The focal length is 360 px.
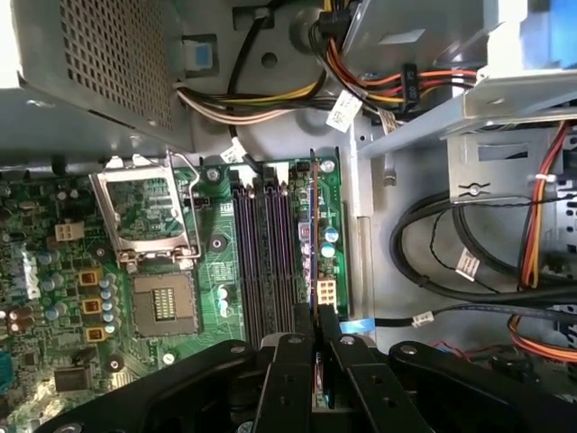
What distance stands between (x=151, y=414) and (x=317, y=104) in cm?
18.5

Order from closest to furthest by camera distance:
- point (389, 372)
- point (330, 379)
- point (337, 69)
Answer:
1. point (389, 372)
2. point (330, 379)
3. point (337, 69)

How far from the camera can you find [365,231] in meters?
0.241

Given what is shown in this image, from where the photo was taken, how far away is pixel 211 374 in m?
0.097

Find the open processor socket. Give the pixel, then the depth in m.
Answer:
[149,216], 0.224 m

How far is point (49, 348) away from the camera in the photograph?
0.231 metres

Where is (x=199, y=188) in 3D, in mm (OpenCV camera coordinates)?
(-56, -20, 223)

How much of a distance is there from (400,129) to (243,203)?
0.361ft

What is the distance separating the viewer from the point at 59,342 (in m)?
0.230

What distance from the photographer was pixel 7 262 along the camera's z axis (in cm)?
22.5

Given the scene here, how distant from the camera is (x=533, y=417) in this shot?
7.5 centimetres

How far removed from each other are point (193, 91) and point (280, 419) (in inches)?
7.24

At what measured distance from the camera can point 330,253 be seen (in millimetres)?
220

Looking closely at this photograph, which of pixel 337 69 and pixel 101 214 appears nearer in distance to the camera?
pixel 337 69

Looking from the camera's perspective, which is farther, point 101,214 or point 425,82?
point 101,214

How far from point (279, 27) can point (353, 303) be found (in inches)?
7.34

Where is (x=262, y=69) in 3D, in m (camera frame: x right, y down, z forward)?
(-0.017, -0.097, 0.226)

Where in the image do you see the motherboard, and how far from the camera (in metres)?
(54,298), 0.228 metres

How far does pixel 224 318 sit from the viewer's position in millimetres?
231

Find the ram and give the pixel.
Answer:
[313,235]
